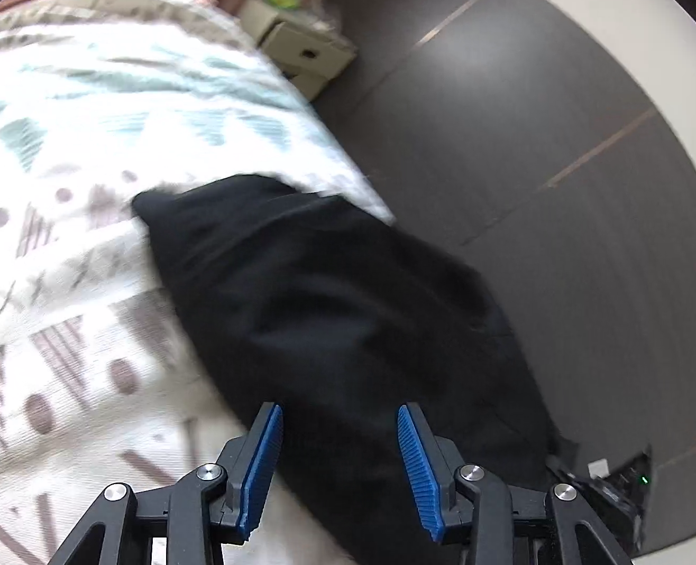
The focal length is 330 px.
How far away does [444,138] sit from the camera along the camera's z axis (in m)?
1.024

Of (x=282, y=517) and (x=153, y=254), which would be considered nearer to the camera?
(x=282, y=517)

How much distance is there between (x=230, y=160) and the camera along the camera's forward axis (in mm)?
230

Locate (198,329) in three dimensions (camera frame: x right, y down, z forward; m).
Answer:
(-0.069, 0.020, 0.137)

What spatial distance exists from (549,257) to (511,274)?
14.7cm

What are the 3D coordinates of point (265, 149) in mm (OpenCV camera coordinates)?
(-72, -121, 268)

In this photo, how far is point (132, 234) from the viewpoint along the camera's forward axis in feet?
0.476

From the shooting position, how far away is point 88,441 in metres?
0.084

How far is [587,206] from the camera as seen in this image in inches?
31.35

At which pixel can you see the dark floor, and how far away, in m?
(573, 222), 0.836 m

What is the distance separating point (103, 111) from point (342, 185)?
23.4 cm

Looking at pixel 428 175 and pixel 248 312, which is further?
pixel 428 175

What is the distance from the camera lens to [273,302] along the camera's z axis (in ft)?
0.482

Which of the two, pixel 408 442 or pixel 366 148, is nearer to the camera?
pixel 408 442

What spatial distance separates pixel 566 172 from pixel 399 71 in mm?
696

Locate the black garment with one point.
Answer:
(335, 317)

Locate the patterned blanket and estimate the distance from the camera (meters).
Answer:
[71, 286], 0.110 meters

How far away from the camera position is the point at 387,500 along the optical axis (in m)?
0.121

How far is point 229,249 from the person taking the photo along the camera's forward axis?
0.146 m

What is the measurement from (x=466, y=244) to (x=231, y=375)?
1.050 metres
